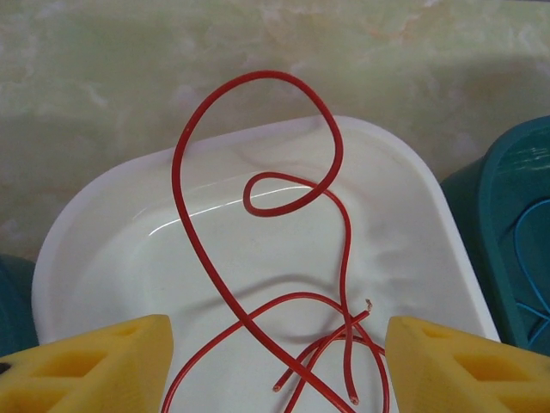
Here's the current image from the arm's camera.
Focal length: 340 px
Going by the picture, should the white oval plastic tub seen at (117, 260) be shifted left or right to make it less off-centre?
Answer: right
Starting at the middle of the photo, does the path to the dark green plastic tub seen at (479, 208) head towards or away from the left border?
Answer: away from
